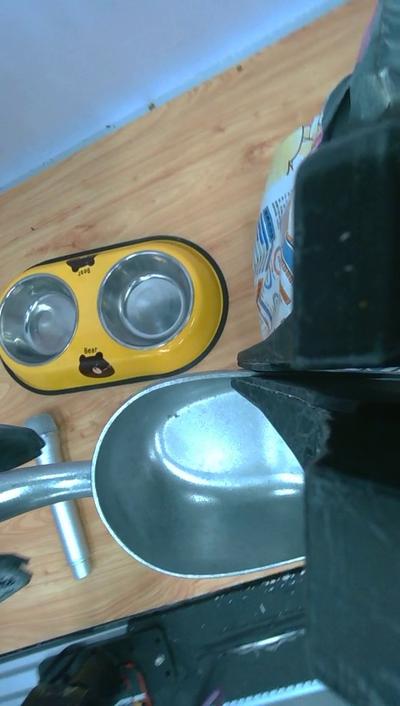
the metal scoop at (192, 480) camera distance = 16.0cm.
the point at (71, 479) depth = 13.5cm.
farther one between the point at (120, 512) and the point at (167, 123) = The point at (167, 123).
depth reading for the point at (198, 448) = 16.0cm.
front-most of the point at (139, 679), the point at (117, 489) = The point at (117, 489).
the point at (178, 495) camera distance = 15.6cm.
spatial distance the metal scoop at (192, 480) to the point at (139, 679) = 48.5cm.
